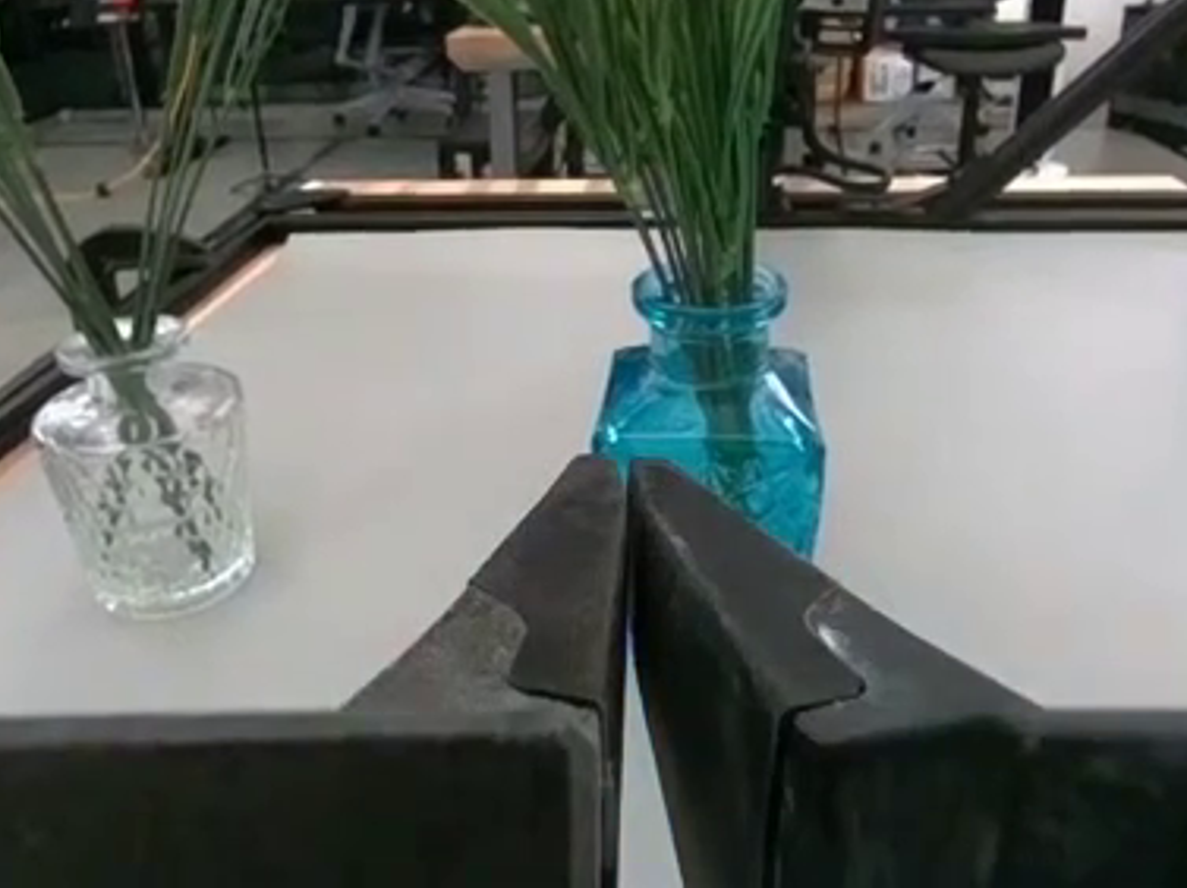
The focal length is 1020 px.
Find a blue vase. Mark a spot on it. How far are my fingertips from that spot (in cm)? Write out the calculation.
Where the fingertips would meet: pixel (621, 509), depth ≈ 11.0 cm
Blue vase: pixel (709, 398), depth ≈ 29.6 cm
Forward = object depth - fingertip depth = 29.6 - 11.0 = 18.6 cm
Right of the fingertips ≈ 4.3 cm
Down from the fingertips ≈ 0.0 cm
Total distance = √(forward² + right² + down²) = √(18.6² + 4.3² + 0.0²) = 19.1 cm
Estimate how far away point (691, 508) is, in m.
0.091
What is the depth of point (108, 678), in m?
0.346
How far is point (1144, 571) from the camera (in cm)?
36.8
